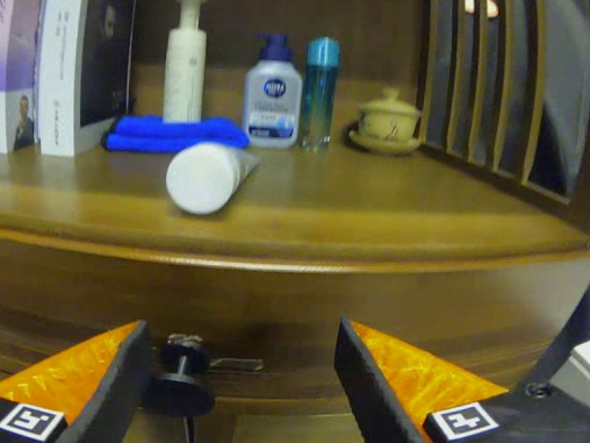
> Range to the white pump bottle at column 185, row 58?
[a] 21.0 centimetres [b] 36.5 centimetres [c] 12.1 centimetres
[b]
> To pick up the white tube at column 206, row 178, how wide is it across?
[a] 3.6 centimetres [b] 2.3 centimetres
[a]
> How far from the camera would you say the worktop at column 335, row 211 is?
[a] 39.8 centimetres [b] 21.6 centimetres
[b]
